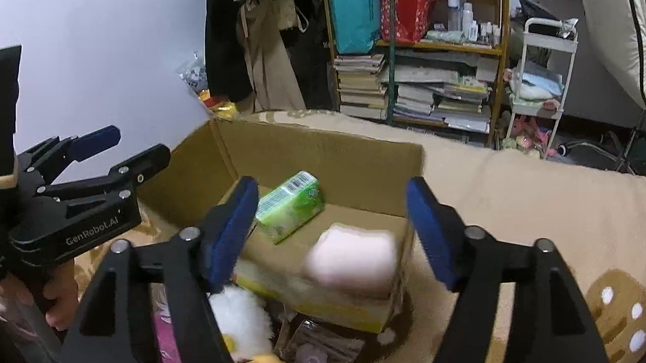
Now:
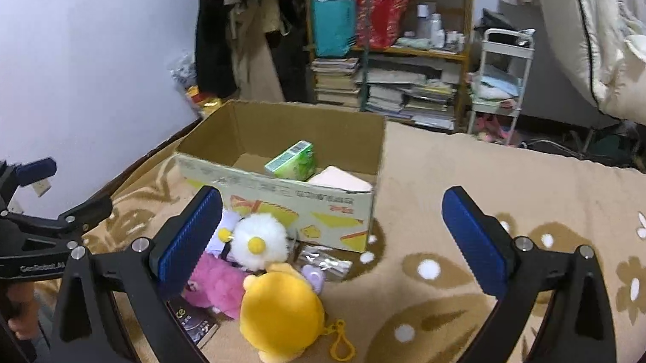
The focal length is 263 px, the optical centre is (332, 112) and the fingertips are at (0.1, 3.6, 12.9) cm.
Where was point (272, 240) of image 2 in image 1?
[246, 334]
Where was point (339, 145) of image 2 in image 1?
[353, 178]
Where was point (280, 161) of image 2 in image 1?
[271, 204]
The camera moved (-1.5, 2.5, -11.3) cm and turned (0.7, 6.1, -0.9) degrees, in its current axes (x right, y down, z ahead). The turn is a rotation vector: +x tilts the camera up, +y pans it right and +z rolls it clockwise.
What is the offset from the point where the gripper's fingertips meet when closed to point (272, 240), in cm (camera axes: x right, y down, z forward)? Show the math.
Match in image 1: (246, 334)
Lens distortion: too large to triangulate
Depth by eye ≈ 22.2 cm
Right of the camera ≈ -5.6 cm
Down from the camera ≈ 12.1 cm
Offset = (right, down, depth) − fingertips = (-5.6, 12.1, 22.2) − (0.1, 3.6, 12.9) = (-5.7, 8.5, 9.3) cm
Between the fingers? no
